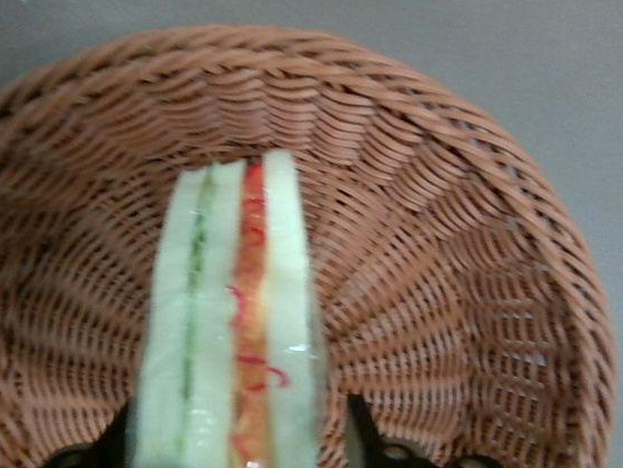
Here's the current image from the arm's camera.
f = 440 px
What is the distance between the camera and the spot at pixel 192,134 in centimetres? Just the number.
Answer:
17.7
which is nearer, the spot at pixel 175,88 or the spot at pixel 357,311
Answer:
spot at pixel 175,88
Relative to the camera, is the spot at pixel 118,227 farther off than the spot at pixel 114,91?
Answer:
Yes.
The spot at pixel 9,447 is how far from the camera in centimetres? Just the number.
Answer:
19.7
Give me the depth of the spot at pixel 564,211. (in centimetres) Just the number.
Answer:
15.8
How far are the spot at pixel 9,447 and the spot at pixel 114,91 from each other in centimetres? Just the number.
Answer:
17.0
